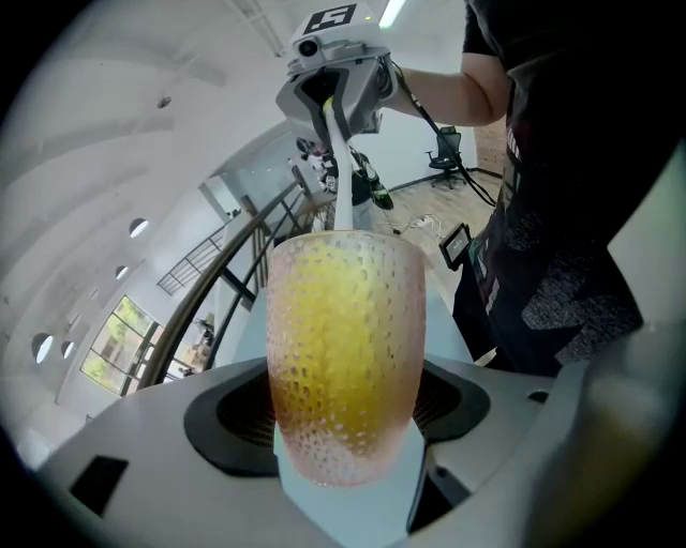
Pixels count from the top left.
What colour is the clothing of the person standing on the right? Mostly black.
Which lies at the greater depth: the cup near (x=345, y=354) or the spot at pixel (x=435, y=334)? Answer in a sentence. Out of the cup near (x=345, y=354) and the spot at pixel (x=435, y=334), the one further from the camera is the spot at pixel (x=435, y=334).
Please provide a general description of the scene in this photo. A gripper holds a translucent, textured cup close to the camera, while a second gripper device, steadied by a person's arm, holds a slender object above or in it. The setting is a bright indoor space with a railing, a window and an office chair in the background. A person in dark clothing stands to the right.
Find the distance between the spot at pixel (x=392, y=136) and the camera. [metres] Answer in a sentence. The depth of the spot at pixel (x=392, y=136) is 2.613 m.
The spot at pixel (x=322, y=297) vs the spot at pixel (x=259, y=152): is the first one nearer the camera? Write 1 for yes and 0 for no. 1
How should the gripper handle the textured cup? It should hold the cup upright with a gentle, steady grip to avoid tipping or damaging it.
